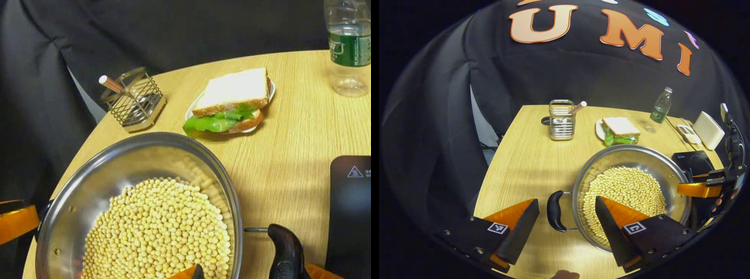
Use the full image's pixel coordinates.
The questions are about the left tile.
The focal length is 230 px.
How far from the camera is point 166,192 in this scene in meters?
0.23

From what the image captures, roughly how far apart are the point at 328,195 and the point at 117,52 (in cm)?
79.0

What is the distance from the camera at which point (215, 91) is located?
300 millimetres

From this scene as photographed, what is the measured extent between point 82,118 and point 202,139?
2.590 ft

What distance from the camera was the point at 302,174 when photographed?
7.64 inches

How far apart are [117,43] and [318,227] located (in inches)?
31.55

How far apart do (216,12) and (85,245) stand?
58.7 centimetres

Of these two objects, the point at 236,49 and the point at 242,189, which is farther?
the point at 236,49

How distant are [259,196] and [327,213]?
2.56 inches

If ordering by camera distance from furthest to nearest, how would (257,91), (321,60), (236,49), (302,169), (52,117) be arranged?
(52,117), (236,49), (321,60), (257,91), (302,169)

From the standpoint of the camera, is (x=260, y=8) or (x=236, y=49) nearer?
(x=260, y=8)

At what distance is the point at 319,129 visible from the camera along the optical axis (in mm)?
223

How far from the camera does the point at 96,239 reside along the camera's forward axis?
0.24 meters

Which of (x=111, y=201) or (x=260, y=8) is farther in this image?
(x=260, y=8)

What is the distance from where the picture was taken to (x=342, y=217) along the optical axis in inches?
4.49

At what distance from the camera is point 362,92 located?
0.729ft

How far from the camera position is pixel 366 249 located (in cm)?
9.1

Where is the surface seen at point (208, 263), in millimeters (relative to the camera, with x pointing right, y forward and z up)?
(14, 157, -107)

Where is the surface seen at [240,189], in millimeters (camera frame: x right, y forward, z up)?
(53, 216, -53)

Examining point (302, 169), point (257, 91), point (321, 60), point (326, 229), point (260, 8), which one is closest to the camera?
point (326, 229)

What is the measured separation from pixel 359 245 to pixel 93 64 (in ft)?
2.96

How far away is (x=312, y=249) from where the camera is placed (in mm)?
138

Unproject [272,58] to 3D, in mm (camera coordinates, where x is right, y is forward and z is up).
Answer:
(150, 394, 178)
